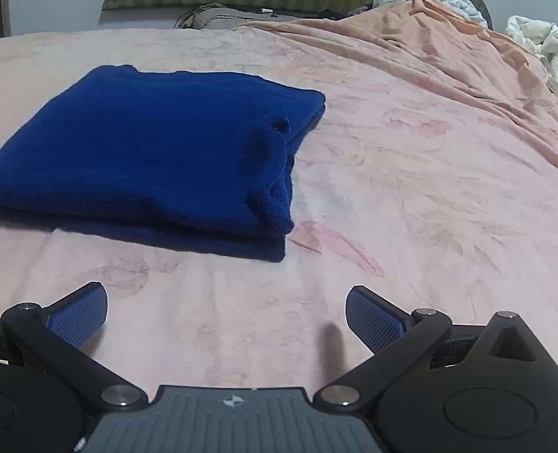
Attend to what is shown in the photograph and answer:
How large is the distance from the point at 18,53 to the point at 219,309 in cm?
63.8

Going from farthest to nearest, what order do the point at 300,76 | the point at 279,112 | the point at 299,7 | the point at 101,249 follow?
the point at 299,7 → the point at 300,76 → the point at 279,112 → the point at 101,249

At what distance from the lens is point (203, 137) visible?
0.773 ft

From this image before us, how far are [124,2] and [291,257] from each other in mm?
1462

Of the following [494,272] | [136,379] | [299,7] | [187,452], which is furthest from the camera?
[299,7]

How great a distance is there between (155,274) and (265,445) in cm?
13.9

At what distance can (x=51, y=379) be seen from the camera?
2.13 inches

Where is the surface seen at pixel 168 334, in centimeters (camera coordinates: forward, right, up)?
(15.0, -4.6, -4.7)

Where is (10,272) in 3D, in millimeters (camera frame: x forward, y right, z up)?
(154, -136, -27)

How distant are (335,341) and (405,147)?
0.728 ft

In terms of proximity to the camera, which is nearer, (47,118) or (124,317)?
(124,317)

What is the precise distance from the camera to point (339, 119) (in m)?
0.35

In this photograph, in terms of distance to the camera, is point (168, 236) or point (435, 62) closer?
point (168, 236)

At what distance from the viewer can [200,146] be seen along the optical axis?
0.756 feet

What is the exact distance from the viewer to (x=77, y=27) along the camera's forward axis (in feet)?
3.95

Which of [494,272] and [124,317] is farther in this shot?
[494,272]

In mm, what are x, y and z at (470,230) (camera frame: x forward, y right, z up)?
(230, 130, -5)

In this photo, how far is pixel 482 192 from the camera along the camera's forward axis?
0.896ft

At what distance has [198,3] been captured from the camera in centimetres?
128.5

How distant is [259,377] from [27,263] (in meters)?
0.13

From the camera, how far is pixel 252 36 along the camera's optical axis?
66.2 centimetres

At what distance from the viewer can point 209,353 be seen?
0.15m

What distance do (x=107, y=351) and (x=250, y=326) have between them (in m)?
0.06
